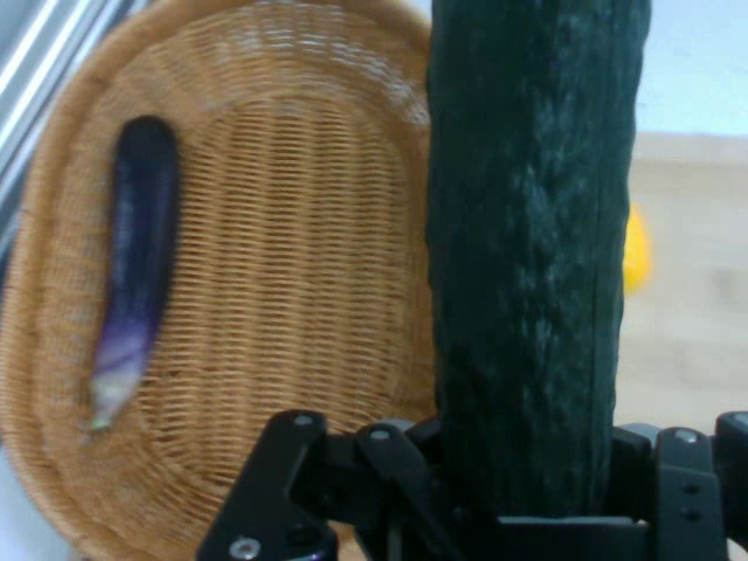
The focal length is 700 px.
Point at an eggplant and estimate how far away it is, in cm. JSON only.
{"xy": [146, 158], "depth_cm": 44.0}
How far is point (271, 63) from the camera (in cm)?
48.1
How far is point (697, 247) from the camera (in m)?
0.437
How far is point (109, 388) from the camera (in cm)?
40.3
